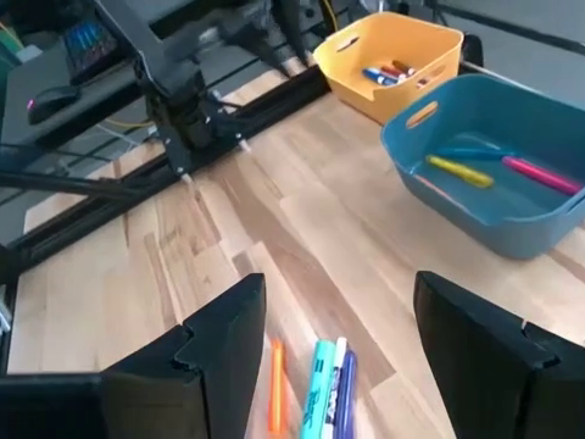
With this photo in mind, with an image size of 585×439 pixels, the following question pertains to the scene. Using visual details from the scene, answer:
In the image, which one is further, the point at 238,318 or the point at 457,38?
the point at 457,38

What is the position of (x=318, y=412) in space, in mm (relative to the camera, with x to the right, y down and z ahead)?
(22, 161, 327)

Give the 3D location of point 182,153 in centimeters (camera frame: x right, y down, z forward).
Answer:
(-18.1, -11.0, 65.7)

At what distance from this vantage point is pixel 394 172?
0.50 m

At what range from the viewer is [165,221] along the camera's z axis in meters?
0.60

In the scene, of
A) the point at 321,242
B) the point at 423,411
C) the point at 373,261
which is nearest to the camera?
the point at 423,411

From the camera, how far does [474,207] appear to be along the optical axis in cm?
42.1

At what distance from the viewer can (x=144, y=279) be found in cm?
53.5

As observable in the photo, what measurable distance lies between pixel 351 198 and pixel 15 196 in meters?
2.96

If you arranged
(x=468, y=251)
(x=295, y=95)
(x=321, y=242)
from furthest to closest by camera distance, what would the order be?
(x=295, y=95)
(x=321, y=242)
(x=468, y=251)

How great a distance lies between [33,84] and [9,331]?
795 millimetres

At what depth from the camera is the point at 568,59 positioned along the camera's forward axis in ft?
6.16

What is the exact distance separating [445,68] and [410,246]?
0.827ft

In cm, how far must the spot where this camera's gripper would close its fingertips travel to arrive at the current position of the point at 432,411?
26.3

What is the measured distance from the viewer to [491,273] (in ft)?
1.21

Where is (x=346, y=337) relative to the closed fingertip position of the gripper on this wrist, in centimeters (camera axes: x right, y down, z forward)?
(3.8, 9.5, 27.0)

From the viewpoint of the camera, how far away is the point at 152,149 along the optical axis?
2.510ft

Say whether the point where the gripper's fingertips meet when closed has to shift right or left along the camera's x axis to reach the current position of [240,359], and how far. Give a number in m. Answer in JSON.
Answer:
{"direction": "left", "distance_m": 0.025}

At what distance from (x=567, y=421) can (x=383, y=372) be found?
31.7 centimetres

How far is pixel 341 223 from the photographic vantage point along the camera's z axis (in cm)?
47.6

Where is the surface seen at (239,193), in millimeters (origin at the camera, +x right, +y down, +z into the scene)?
(-77, -39, 587)

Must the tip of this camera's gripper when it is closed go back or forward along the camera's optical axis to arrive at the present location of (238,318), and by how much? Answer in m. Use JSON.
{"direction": "back", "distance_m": 0.031}

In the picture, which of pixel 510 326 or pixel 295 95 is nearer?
pixel 510 326

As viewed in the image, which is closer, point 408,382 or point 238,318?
point 238,318

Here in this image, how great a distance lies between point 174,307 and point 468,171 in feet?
1.25

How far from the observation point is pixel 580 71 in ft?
5.91

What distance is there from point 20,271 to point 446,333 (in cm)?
73.0
